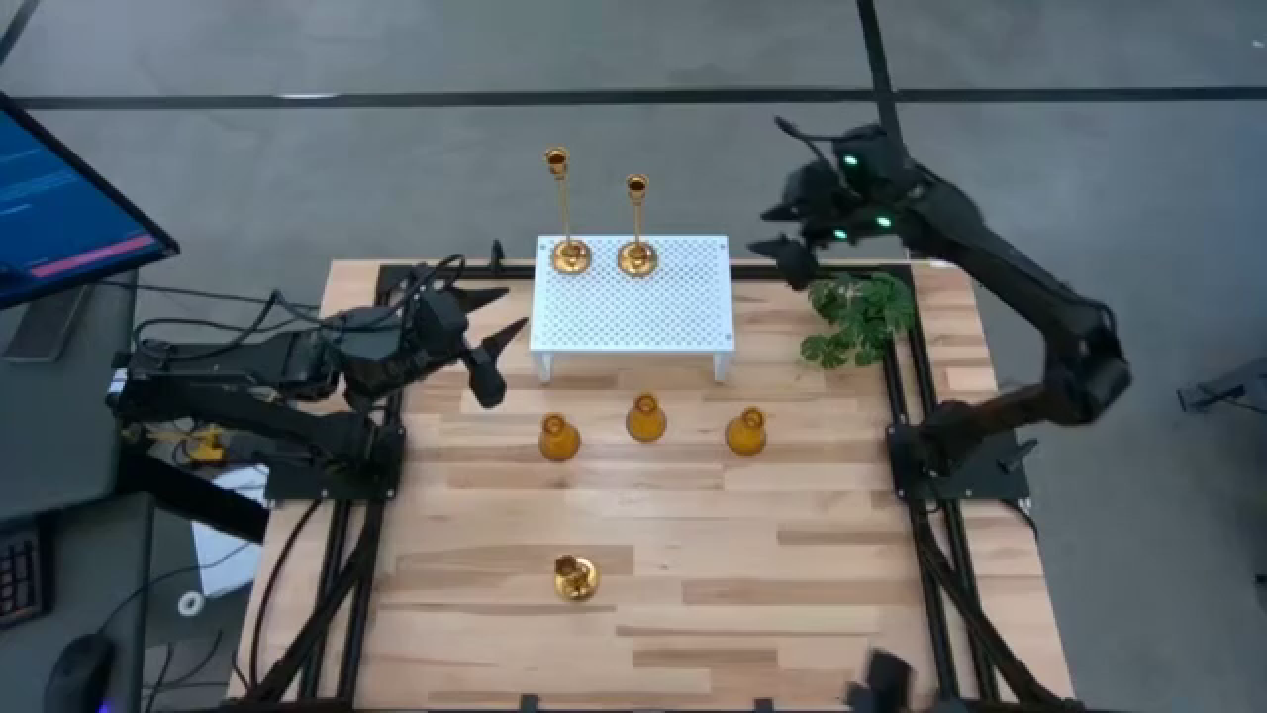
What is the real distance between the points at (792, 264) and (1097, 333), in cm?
33.4
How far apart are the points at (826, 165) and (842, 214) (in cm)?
11.1
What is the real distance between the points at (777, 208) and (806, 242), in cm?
9.2
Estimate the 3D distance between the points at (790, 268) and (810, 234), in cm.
6.7
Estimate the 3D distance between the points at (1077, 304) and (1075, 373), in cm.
7.1
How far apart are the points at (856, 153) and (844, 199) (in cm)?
7.9
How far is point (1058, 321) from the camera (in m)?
0.641
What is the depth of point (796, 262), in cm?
79.4
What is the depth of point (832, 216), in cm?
78.8
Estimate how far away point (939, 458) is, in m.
0.921
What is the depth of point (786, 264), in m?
0.795
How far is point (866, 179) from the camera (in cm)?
73.8
